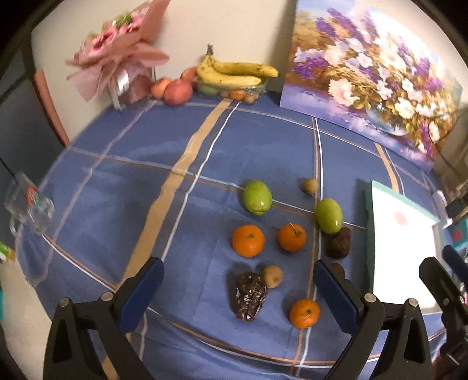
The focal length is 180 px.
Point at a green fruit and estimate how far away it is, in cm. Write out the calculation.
Location: (257, 194)
Edge pixels: (249, 211), (265, 184)
Size in the image = √((265 - 249)² + (211 - 184)²) = 31 px
True size ≈ 4.3 cm
Distance = focal length · true size / size in the image = 180 · 4.3 / 31 = 25.0 cm
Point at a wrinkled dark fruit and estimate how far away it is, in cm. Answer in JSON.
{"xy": [251, 286], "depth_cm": 18.7}
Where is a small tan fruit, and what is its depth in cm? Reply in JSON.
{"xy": [272, 273], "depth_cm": 19.9}
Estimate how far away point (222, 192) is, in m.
0.269
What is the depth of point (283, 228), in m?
0.227
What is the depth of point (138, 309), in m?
0.067
